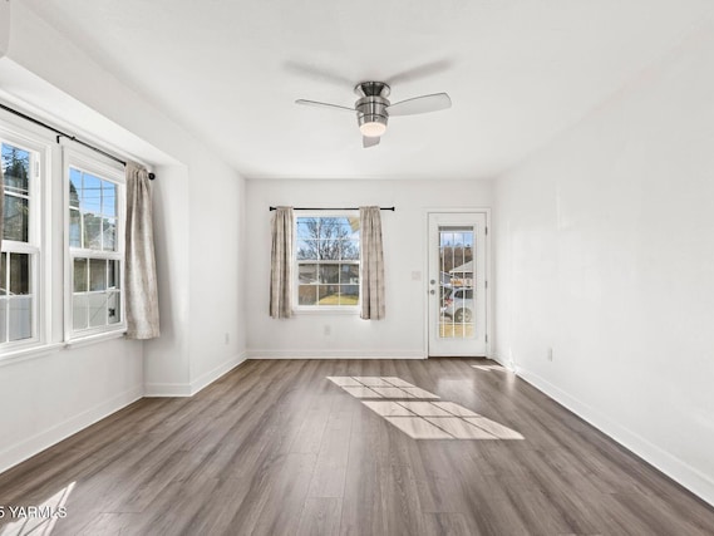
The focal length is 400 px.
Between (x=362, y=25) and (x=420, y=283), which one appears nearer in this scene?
(x=362, y=25)

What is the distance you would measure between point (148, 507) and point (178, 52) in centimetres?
257

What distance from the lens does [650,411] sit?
8.28 feet

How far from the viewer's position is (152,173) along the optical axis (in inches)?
153

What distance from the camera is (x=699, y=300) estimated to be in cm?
216

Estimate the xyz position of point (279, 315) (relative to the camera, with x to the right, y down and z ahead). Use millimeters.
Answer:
(-1080, 663, 5517)

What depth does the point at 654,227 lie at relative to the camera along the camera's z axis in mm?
2504

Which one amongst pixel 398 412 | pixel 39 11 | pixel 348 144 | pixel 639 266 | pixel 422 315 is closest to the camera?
pixel 39 11

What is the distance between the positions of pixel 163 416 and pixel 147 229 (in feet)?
5.49

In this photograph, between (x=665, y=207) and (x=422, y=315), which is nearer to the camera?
(x=665, y=207)

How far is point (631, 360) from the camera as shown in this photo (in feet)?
8.90

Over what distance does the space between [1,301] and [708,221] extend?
4.16 meters

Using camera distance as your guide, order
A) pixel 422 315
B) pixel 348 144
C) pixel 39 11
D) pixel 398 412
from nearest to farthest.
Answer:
1. pixel 39 11
2. pixel 398 412
3. pixel 348 144
4. pixel 422 315

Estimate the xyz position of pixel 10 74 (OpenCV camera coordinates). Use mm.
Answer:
(-1864, -1040, 2148)

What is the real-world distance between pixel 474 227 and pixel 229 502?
4.64 metres

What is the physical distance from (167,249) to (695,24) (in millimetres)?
4257

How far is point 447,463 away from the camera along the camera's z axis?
8.16ft

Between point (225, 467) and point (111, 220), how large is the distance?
243cm

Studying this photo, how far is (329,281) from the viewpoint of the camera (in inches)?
226

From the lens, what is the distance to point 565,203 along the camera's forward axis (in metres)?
3.65

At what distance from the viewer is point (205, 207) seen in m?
4.31

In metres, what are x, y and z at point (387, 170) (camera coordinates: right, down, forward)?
(0.39, -1.26, 5.09)

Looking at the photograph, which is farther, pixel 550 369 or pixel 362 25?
pixel 550 369
